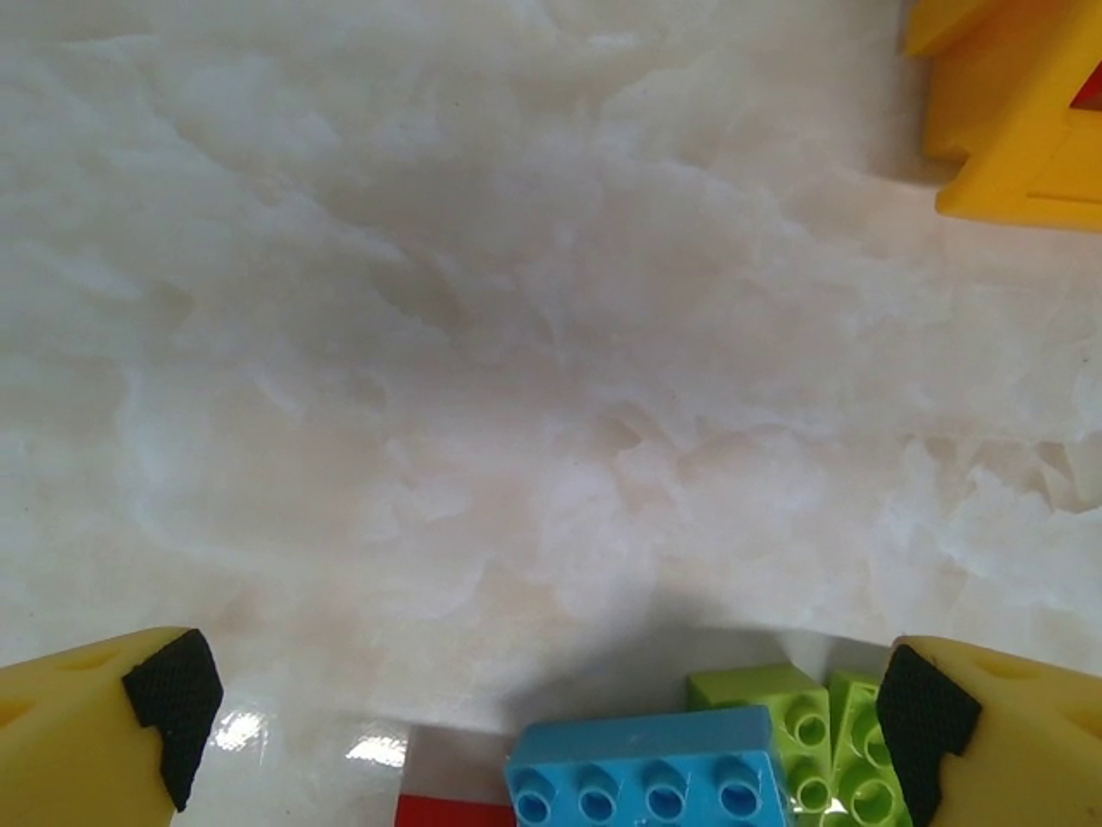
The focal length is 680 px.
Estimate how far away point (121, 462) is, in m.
0.171
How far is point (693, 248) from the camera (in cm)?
18.8
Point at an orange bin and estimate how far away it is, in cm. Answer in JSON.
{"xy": [1016, 121], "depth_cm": 15.0}
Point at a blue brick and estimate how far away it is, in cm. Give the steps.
Location: (637, 776)
Edges: (507, 765), (777, 765)
Size in the image = 777 − 507 = 270 px
Actual size ≈ 6.3 cm
Distance from the camera = focal length × actual size ÷ size in the image = 680 × 6.3 ÷ 270 = 15.9 cm
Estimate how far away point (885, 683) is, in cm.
9.3
